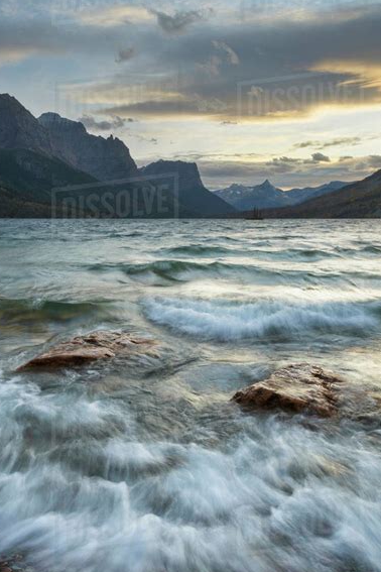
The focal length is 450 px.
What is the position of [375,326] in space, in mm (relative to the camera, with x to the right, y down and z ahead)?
(5459, 1194, 13452)

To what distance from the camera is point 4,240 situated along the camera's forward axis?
51663 mm

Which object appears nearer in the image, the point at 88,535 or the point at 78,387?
the point at 88,535

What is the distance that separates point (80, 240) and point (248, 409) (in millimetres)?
48467

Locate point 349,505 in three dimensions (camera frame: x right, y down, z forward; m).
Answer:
(1.70, 2.36, 4.90)

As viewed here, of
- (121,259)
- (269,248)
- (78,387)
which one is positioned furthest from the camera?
(269,248)

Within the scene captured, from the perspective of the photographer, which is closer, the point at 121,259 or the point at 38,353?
the point at 38,353

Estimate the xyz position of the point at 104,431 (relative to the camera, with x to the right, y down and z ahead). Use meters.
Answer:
(-1.25, 2.10, 6.48)

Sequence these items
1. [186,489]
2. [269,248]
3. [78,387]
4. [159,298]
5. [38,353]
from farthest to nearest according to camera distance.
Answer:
[269,248] > [159,298] > [38,353] > [78,387] > [186,489]

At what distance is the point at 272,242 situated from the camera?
165 feet

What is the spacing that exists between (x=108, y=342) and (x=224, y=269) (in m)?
15.3

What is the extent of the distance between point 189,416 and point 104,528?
2.68 m

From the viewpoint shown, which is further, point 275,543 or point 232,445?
point 232,445

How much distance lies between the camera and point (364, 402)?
7.48 m

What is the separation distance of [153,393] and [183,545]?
12.1 ft

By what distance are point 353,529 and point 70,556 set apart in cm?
277

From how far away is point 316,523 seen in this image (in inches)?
182

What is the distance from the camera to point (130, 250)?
3847cm

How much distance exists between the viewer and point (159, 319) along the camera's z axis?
13599 millimetres

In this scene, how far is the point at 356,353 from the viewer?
34.7ft

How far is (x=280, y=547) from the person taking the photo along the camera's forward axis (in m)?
4.26

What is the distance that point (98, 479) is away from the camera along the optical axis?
5287 millimetres

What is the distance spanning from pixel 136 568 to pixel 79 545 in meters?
0.67
